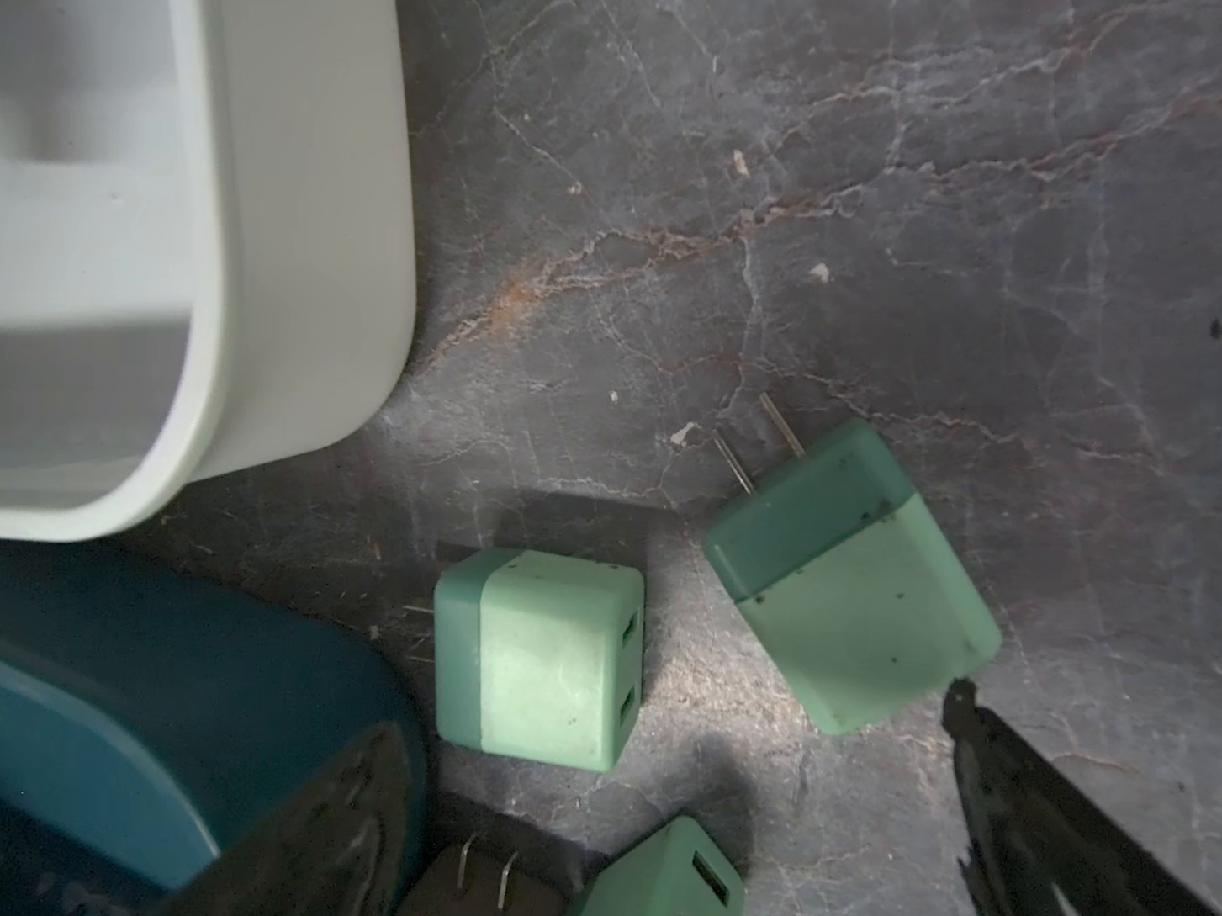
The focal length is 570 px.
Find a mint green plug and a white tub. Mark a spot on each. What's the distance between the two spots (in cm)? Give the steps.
Mint green plug: pixel (654, 915), depth ≈ 12.2 cm
White tub: pixel (150, 277), depth ≈ 17.9 cm
Gap in the image plane ≈ 21.8 cm
Depth gap = 17.9 - 12.2 = 5.7 cm
Distance = √(gap in the image plane² + depth gap²) = √(21.8² + 5.7²) = 22.5 cm
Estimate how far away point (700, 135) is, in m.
0.131
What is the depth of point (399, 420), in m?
0.162
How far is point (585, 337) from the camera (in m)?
0.144
